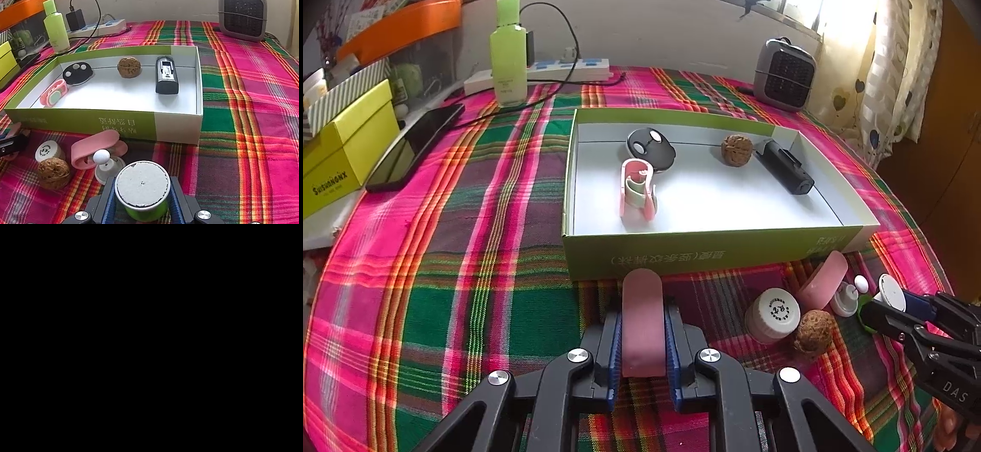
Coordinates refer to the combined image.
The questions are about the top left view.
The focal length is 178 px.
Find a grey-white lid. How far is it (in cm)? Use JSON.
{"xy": [141, 189], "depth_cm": 10.5}
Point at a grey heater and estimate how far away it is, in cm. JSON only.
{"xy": [242, 13], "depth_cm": 27.2}
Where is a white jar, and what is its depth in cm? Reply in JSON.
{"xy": [48, 150], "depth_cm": 15.1}
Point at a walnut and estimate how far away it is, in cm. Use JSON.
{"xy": [53, 173], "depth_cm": 12.9}
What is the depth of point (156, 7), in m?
0.498
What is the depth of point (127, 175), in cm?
11.2
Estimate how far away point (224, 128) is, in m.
0.160
